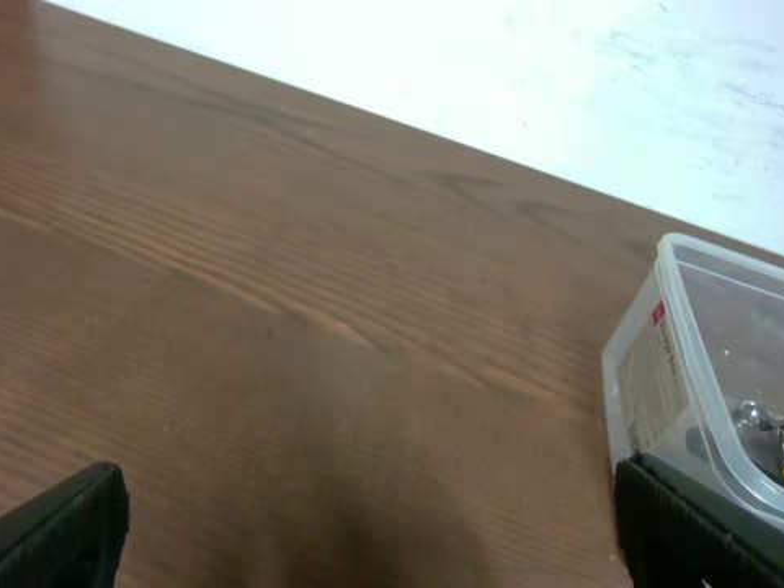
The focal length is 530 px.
- I need to line up with the container @ (739, 332). How far sideways?
- right 235 mm
- How far ahead of the fingertips is the container @ (739, 332), measured along the gripper's pointing direction?
- about 238 mm
